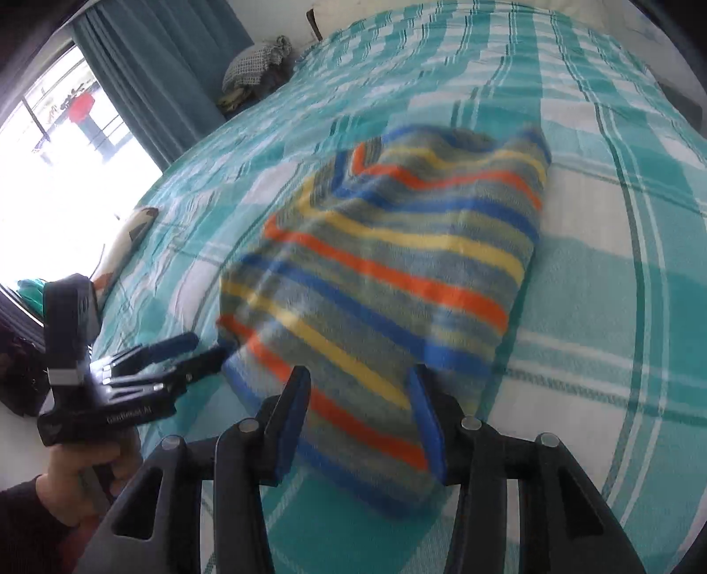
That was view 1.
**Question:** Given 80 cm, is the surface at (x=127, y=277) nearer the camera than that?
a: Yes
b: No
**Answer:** a

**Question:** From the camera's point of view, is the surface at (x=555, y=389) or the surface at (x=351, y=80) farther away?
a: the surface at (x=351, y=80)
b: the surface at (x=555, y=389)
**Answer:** a

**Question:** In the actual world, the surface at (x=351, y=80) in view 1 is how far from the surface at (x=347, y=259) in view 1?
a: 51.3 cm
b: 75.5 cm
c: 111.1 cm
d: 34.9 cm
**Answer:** b

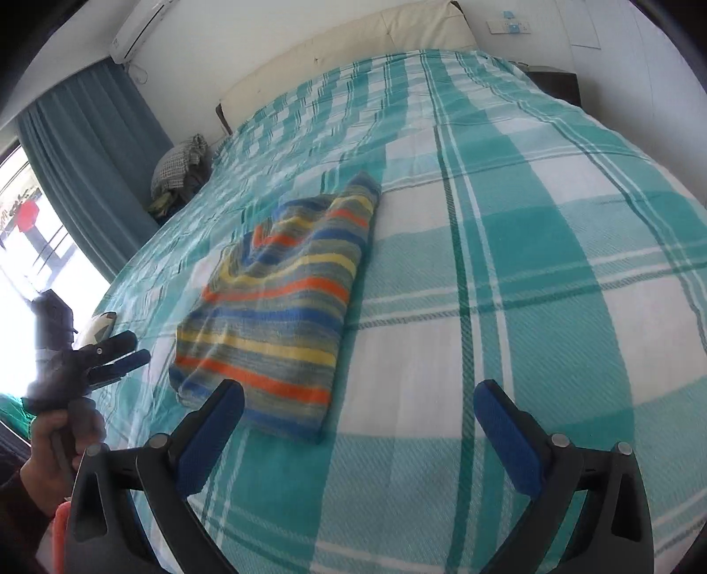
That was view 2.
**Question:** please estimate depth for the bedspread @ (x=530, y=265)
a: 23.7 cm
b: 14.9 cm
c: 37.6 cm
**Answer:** b

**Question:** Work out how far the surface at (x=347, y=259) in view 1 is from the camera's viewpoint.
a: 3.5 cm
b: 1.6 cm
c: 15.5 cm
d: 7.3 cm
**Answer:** c

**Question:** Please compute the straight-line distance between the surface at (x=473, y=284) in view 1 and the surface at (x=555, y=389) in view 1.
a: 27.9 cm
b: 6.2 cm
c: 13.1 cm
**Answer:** b

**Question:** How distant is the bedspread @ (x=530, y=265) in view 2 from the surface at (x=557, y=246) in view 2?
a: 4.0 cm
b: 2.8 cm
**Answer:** b

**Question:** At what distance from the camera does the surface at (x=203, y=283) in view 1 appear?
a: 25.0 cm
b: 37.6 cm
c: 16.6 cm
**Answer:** a

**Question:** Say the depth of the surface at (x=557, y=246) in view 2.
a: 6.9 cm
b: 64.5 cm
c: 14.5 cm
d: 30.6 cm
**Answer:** c

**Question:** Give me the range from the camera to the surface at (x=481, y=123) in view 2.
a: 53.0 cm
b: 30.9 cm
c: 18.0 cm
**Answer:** b

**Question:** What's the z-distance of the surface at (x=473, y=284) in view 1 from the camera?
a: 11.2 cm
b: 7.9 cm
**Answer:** a

